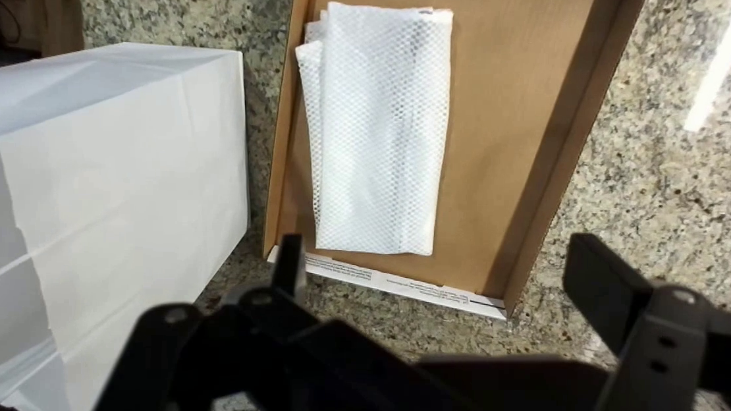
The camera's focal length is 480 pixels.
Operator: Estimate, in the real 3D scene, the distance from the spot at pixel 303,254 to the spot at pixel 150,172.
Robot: 294 mm
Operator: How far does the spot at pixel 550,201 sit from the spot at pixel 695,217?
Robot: 165 mm
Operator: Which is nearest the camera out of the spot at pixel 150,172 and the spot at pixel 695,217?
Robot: the spot at pixel 150,172
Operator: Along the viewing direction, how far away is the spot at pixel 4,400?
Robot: 355 mm
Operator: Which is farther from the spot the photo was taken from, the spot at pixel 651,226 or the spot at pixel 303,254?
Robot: the spot at pixel 651,226
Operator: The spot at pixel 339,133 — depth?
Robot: 554 mm
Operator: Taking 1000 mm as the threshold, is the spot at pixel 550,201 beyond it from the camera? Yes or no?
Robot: no
